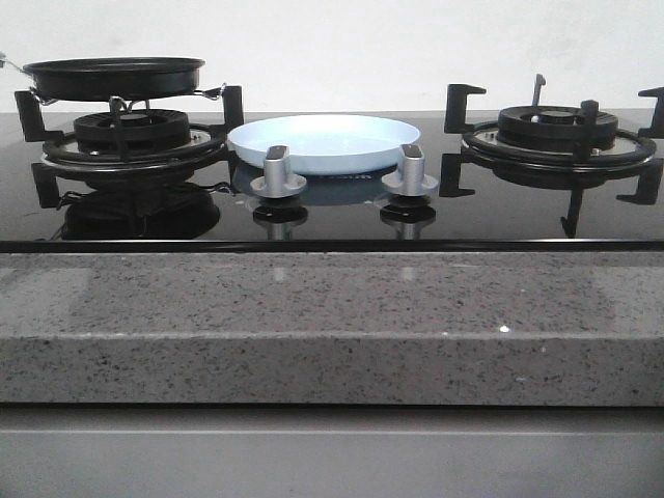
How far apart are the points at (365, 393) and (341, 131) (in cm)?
38.8
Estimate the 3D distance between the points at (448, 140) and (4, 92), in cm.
69.5
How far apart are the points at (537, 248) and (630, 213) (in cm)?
64.0
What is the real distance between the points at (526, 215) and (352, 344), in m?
0.691
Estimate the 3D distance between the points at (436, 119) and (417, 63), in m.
0.087
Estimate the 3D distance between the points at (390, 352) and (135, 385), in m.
0.124
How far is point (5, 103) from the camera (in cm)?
79.9
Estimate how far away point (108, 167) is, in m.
0.460
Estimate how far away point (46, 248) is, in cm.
31.5
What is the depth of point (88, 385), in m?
0.246
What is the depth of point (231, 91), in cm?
53.6
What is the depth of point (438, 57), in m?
0.755
